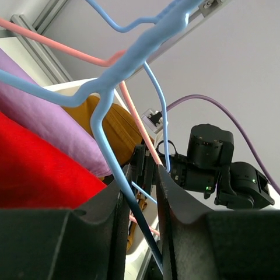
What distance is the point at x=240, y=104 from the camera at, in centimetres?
63.2 cm
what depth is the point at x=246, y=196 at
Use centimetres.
36.0 cm
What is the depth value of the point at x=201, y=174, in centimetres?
38.3 cm
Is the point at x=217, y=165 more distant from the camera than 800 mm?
no
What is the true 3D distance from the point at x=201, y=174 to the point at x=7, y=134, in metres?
0.295 m
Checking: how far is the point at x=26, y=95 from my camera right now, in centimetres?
22.1 cm
